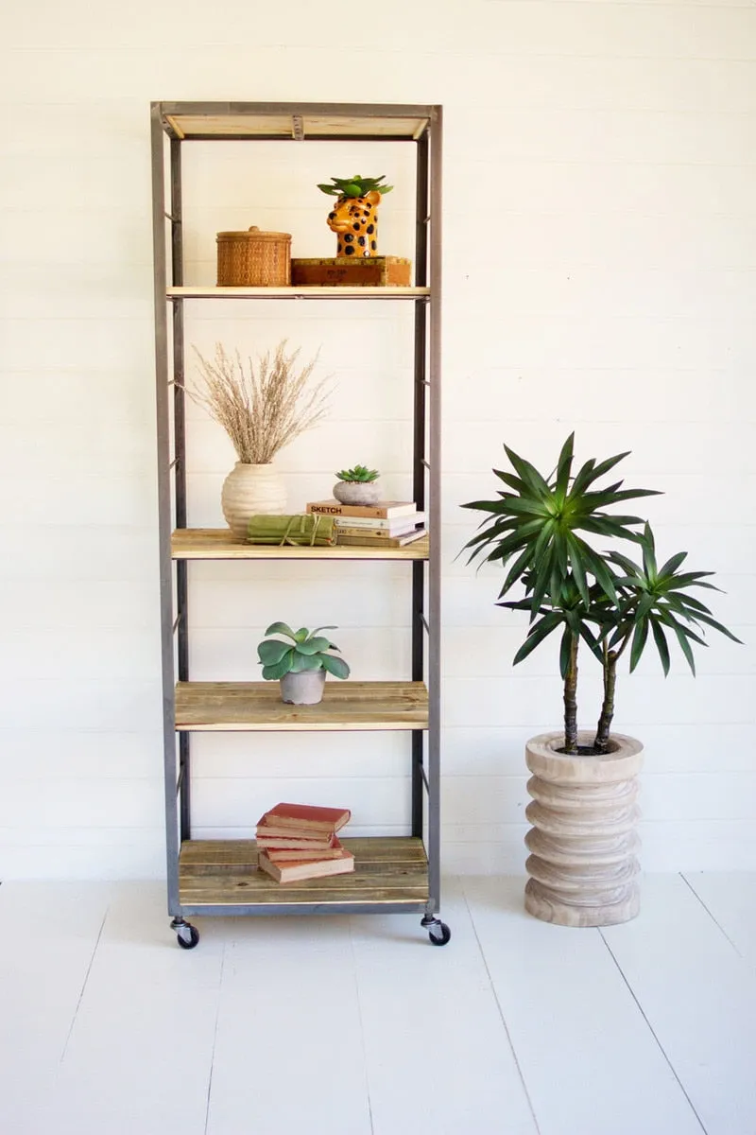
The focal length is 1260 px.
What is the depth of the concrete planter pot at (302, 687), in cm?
340.0
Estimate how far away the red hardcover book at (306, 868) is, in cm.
344.7
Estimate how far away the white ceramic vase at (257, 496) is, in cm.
332.6
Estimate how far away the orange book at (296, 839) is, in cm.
349.8
